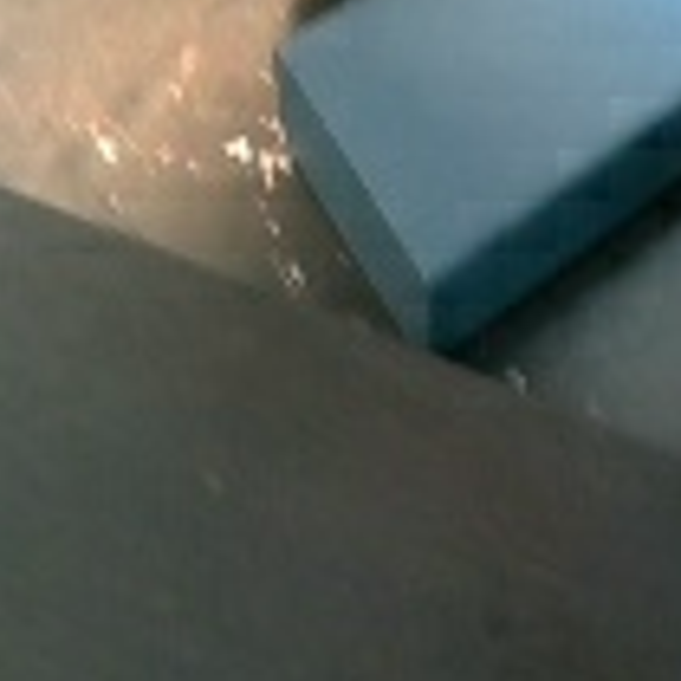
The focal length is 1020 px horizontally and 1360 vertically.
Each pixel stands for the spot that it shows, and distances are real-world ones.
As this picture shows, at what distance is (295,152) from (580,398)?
5.0 centimetres

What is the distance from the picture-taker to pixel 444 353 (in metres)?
0.132

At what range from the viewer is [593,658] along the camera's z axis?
0.229ft

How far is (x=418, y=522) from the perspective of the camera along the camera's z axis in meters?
0.082

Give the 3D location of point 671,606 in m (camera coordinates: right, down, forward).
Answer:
(0.027, 0.016, 0.079)

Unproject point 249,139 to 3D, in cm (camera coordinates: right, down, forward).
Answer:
(-1.3, -2.3, 15.8)

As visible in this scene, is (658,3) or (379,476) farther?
(658,3)

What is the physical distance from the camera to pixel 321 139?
0.141m

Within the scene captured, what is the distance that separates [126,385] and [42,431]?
1.3 centimetres

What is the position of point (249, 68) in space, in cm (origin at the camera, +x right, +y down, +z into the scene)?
(-1.4, -3.3, 16.5)

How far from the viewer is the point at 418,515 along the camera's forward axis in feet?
0.274

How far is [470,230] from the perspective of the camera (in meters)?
0.128

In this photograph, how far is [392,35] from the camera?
0.477 ft

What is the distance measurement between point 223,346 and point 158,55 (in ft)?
0.234

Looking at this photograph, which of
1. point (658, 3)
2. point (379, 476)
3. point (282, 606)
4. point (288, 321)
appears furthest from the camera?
point (658, 3)

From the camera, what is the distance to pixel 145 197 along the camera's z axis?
6.10 inches

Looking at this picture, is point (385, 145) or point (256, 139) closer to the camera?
point (385, 145)

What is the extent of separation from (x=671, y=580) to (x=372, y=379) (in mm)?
39

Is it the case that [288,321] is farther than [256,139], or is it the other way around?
[256,139]

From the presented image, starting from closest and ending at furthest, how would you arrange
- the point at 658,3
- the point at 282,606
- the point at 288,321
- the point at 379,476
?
the point at 282,606
the point at 379,476
the point at 288,321
the point at 658,3

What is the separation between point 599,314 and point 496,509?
2.26 inches

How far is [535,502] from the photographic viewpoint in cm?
9.2

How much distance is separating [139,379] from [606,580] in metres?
0.043
